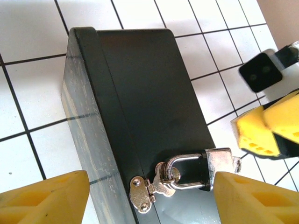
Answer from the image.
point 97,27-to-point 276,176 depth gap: 12.1 centimeters
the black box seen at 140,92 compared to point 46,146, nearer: the black box seen at 140,92
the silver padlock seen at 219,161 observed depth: 13.4 centimeters
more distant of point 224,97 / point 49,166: point 224,97
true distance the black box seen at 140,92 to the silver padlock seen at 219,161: 7.6 centimeters
